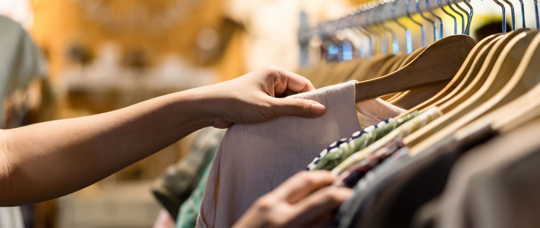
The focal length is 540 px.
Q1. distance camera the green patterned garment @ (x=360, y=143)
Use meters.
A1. About 0.709 m.

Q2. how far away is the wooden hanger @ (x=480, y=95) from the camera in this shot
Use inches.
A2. About 28.3 in.

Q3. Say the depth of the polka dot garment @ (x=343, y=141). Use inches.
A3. About 29.1 in.

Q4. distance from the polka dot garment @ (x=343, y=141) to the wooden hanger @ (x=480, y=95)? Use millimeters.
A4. About 189 mm.

